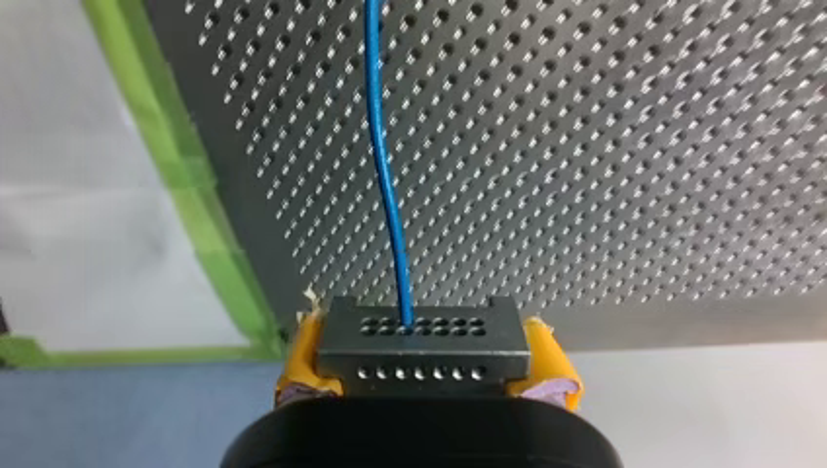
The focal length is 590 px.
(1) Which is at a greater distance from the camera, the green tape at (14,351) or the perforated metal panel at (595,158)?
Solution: the green tape
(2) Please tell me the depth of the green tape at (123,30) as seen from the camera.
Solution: roughly 37.3 cm
